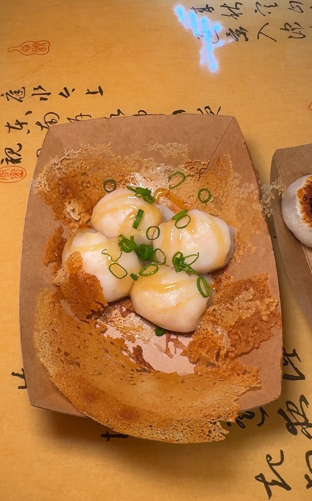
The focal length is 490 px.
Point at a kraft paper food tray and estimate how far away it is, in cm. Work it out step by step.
Pixel: (128, 143)
Opposite edges: (80, 414), (170, 116)
Apparent span = √((170 - 80)² + (414 - 116)²) = 311 px
Physical span ≈ 18.1 cm
Depth = focal length · physical span / apparent span = 490 · 18.1 / 311 = 28.5 cm
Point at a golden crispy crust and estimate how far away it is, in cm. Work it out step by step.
Pixel: (109, 358)
Opposite edges: (133, 155), (169, 440)
Apparent span = √((169 - 133)² + (440 - 155)²) = 287 px
Physical span ≈ 16.0 cm
Depth = focal length · physical span / apparent span = 490 · 16.0 / 287 = 27.3 cm
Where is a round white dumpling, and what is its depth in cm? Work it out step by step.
Pixel: (196, 241)
Opposite edges: (154, 235), (233, 246)
Apparent span = √((233 - 154)² + (246 - 235)²) = 80 px
Physical span ≈ 4.5 cm
Depth = focal length · physical span / apparent span = 490 · 4.5 / 80 = 27.6 cm
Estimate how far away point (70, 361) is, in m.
0.263
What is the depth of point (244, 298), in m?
0.277
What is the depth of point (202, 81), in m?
0.367
